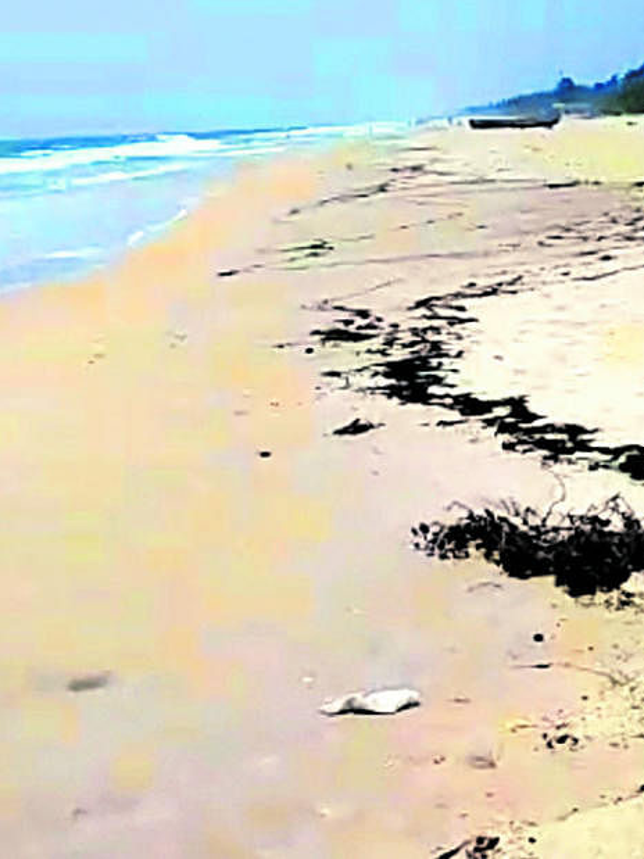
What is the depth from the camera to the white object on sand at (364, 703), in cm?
350.0
